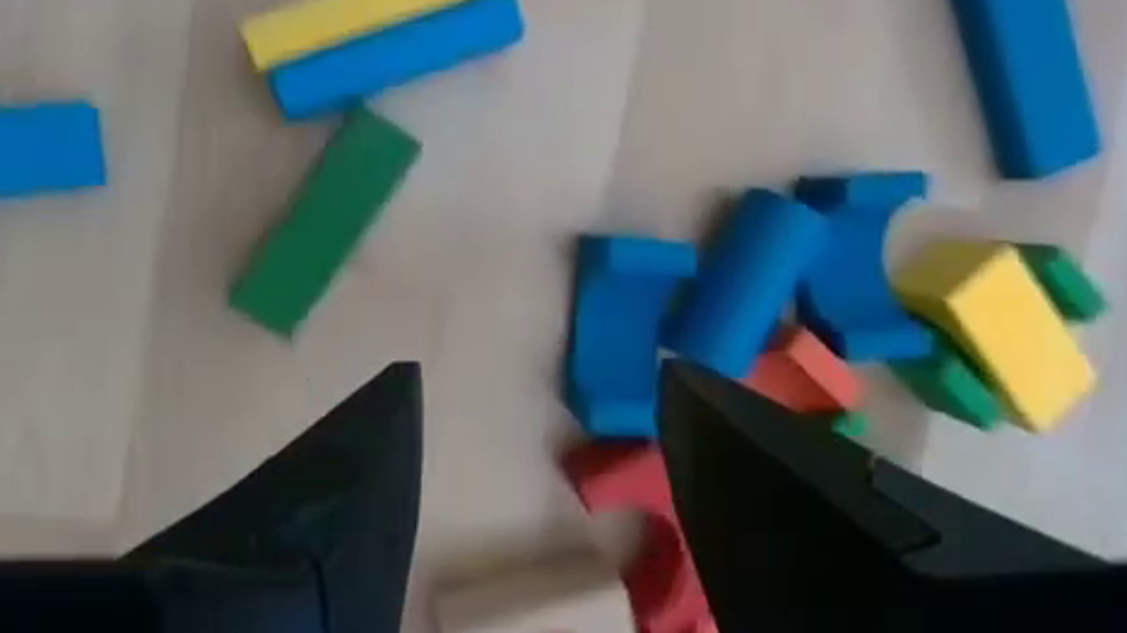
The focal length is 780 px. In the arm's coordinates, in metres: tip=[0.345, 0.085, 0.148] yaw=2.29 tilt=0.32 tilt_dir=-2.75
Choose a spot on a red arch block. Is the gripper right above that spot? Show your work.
Red arch block: pixel (617, 477)
Spot straight below the gripper: (440, 302)
Error right in the image ≈ 0.054 m
Error up in the image ≈ -0.054 m
Image right, in the arm's axes = (cos(yaw), sin(yaw)) = (cos(2.29), sin(2.29)) = (-0.659, 0.752)
Image up, in the arm's axes = (-sin(yaw), cos(yaw)) = (-0.752, -0.659)
Move = error right × image right + error up × image up = 0.054 × (-0.659, 0.752) + (-0.054) × (-0.752, -0.659) = (0.005, 0.076) m
Target = tip + move = (0.345, 0.085) + (0.005, 0.076) = (0.350, 0.161) m
Length of the move = √(0.005² + 0.076²) = 0.076 m
Lined up (within 0.02 m)? 0.076 ≥ 0.02, so no
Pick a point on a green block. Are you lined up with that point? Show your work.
Green block: pixel (302, 256)
Spot straight below the gripper: (440, 302)
Error right in the image ≈ -0.044 m
Error up in the image ≈ 0.016 m
Image right, in the arm's axes = (cos(yaw), sin(yaw)) = (cos(2.29), sin(2.29)) = (-0.659, 0.752)
Image up, in the arm's axes = (-sin(yaw), cos(yaw)) = (-0.752, -0.659)
Move = error right × image right + error up × image up = -0.044 × (-0.659, 0.752) + 0.016 × (-0.752, -0.659) = (0.017, -0.044) m
Target = tip + move = (0.345, 0.085) + (0.017, -0.044) = (0.362, 0.041) m
Length of the move = √(0.017² + (-0.044)²) = 0.047 m
Lined up (within 0.02 m)? 0.047 ≥ 0.02, so no
